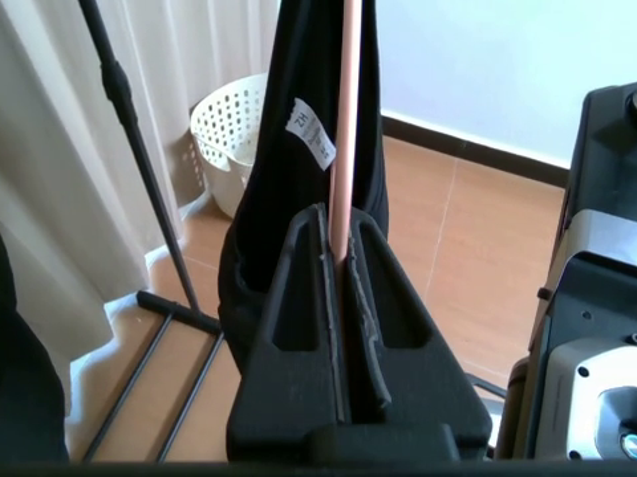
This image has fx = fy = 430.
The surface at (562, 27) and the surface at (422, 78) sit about 0.45 m from each other.
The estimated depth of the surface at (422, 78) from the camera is 1.56 m.
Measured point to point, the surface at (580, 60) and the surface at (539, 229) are 0.55 m apart.
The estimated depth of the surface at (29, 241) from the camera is 0.84 m.
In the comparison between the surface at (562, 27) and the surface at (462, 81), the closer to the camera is the surface at (562, 27).
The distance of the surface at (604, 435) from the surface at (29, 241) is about 0.96 m.
